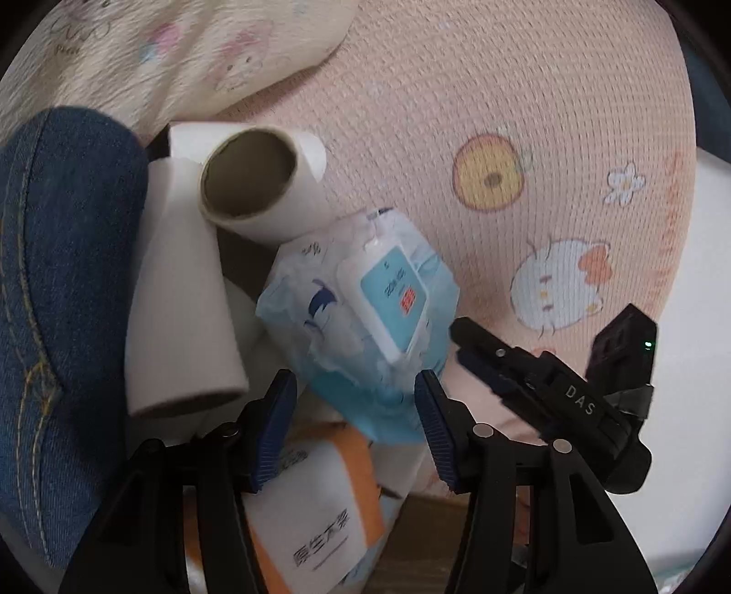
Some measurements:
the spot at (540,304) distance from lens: 31.7cm
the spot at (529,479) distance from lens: 6.2cm
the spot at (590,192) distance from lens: 18.5cm
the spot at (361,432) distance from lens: 13.4cm
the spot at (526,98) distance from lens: 14.3cm
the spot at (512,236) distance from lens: 24.1cm
